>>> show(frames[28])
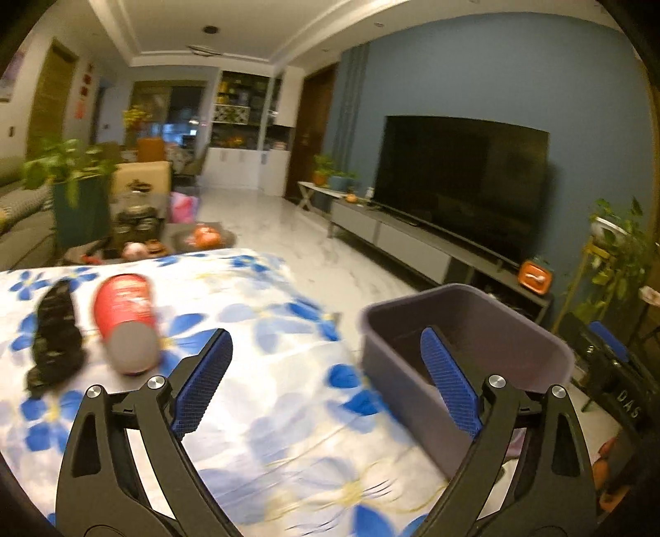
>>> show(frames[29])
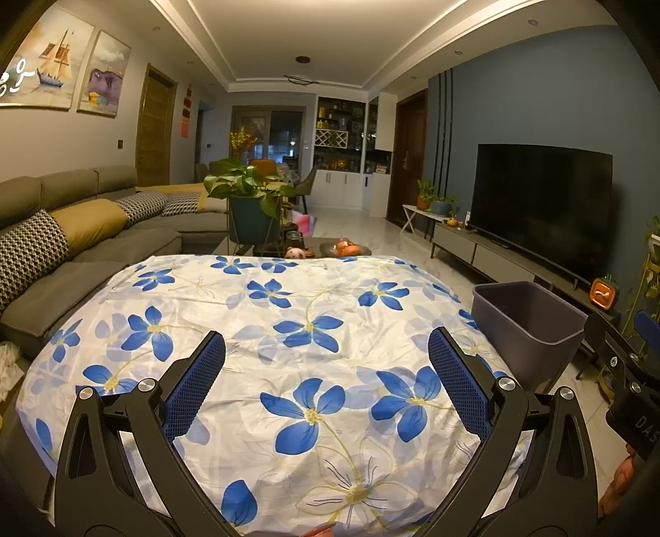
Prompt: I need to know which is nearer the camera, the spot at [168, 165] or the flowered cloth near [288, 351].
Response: The flowered cloth near [288, 351].

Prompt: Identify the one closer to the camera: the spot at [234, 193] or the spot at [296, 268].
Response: The spot at [296, 268].

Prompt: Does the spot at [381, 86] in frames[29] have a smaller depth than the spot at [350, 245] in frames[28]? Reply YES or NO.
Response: NO.

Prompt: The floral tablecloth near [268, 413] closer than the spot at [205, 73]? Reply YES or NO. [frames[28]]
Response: YES.

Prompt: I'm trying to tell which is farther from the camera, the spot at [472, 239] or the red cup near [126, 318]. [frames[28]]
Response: The spot at [472, 239].

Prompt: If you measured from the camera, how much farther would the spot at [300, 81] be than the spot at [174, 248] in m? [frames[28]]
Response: 2.82 m.

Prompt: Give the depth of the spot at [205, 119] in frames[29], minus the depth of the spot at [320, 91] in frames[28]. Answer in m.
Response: 0.84 m.

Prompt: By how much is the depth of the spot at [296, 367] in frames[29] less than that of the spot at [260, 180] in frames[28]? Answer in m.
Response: 4.08 m.

